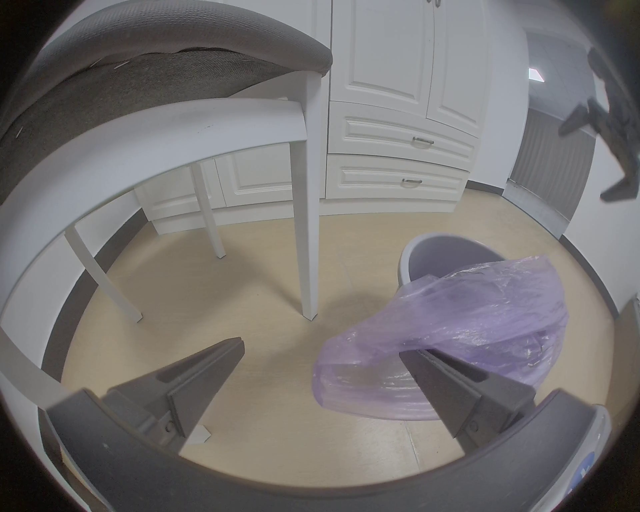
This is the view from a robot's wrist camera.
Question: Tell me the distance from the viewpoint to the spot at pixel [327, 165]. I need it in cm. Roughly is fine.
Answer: The camera is 60 centimetres from the spot at pixel [327, 165].

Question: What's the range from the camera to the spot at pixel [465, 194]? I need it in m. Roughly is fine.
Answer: Roughly 1.20 metres.

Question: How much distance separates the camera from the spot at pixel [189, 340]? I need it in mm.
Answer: 316 millimetres.

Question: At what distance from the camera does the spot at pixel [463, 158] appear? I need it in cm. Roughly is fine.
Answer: Looks like 62 centimetres.

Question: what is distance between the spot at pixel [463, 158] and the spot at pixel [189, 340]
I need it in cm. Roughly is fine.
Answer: Looks like 125 centimetres.

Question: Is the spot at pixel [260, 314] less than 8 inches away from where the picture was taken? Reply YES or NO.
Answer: NO

